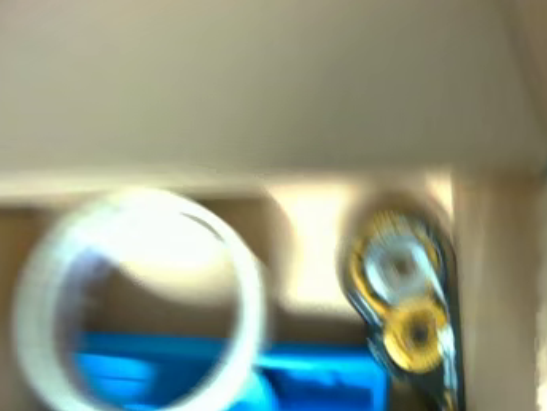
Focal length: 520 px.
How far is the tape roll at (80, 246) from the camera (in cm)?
19.9
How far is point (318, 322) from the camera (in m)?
0.234
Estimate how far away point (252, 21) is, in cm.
16.7
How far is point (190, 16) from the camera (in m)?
0.168
